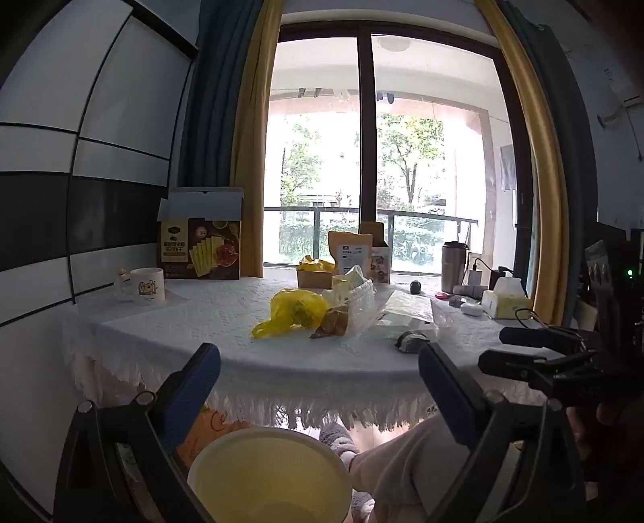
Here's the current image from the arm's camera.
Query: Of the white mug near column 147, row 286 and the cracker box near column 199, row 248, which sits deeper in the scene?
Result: the cracker box
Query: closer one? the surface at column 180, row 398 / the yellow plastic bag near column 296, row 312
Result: The surface at column 180, row 398.
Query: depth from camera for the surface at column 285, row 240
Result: 2.658 metres.
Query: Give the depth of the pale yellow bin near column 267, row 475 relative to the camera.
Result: 0.335 metres.
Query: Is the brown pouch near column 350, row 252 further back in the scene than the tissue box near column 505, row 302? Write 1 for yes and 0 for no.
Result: 1
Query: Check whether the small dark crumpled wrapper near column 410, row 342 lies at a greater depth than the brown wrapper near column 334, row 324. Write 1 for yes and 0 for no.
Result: 0
